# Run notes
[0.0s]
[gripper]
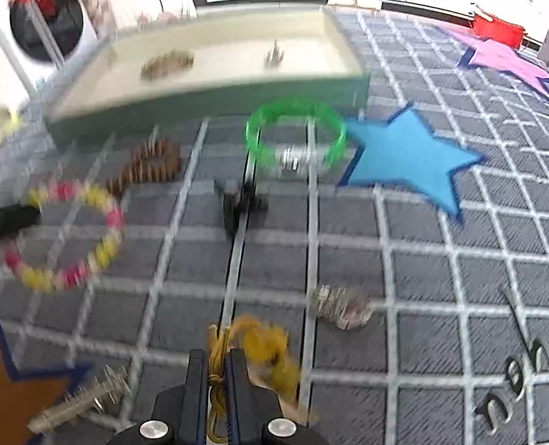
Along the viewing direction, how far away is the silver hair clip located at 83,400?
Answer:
I'd say 0.142 m.
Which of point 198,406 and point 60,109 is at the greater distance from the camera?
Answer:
Point 60,109, it's more distant.
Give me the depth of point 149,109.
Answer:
The camera is 0.273 m from point 149,109.
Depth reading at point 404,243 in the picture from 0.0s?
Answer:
It's about 0.200 m away.
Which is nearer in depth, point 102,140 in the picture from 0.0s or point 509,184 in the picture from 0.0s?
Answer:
Point 509,184 in the picture from 0.0s is nearer the lens.
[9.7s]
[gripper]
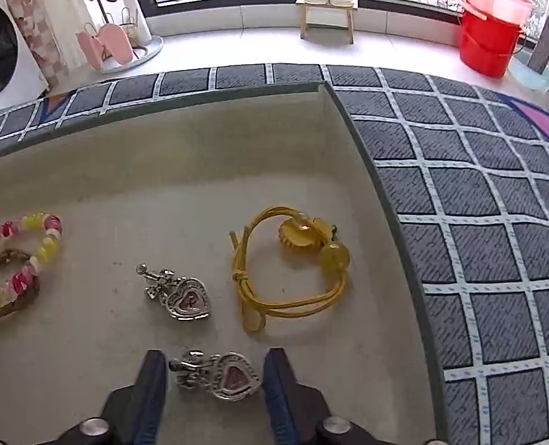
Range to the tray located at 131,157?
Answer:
Depth: 0.189 m.
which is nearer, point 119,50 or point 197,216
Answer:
Point 197,216 is nearer.
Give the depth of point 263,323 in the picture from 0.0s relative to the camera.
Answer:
Looks like 0.173 m.
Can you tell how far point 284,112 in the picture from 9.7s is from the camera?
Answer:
Point 284,112 in the picture from 9.7s sits about 0.188 m away.
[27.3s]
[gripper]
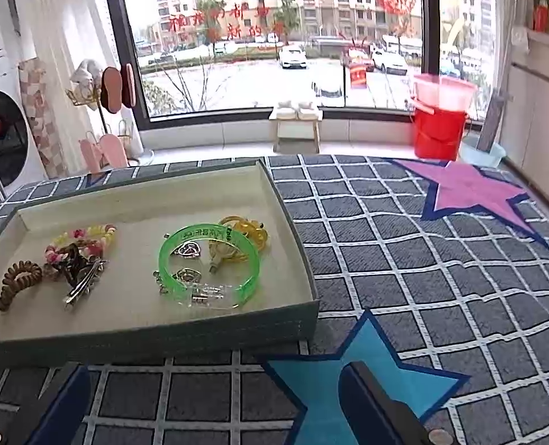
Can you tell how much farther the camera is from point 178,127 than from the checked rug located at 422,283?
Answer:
Close to 1.753 m.
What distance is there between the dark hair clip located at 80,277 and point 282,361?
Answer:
They're about 0.177 m apart.
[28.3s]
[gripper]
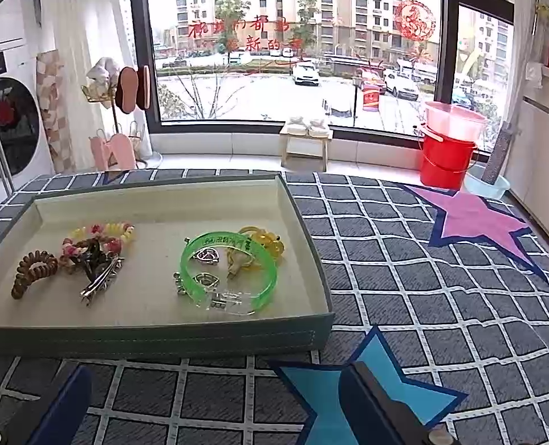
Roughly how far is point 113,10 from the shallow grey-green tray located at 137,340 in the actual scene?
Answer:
approx 2.025 m
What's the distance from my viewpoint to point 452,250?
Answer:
0.342 m or so.
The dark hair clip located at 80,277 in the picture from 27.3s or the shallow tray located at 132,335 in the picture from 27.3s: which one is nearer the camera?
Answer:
The shallow tray is closer to the camera.
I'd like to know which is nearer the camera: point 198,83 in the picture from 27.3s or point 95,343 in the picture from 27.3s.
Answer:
Point 95,343 in the picture from 27.3s.
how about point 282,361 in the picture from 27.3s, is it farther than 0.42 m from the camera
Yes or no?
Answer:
no
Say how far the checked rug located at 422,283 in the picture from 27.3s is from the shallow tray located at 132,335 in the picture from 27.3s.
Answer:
0.217 m
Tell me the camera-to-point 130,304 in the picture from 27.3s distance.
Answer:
The camera is 0.241 m from point 130,304 in the picture from 27.3s.
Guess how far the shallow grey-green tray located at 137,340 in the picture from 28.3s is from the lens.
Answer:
0.195 m from the camera.
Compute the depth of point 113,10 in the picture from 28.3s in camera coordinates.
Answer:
Somewhere near 1.556 m.
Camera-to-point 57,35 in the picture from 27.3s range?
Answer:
It's roughly 1.473 m from the lens.
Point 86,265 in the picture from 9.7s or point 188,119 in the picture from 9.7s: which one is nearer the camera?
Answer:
Point 86,265 in the picture from 9.7s.
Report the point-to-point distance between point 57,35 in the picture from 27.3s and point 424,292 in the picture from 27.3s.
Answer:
The distance is about 2.086 m.
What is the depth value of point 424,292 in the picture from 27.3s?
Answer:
I'd estimate 0.252 m.
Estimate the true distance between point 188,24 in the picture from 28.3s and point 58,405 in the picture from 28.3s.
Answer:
Around 2.125 m, point to point.
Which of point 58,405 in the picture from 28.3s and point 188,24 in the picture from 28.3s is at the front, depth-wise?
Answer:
Looks like point 58,405 in the picture from 28.3s.
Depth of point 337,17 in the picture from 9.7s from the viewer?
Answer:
1.462 m.
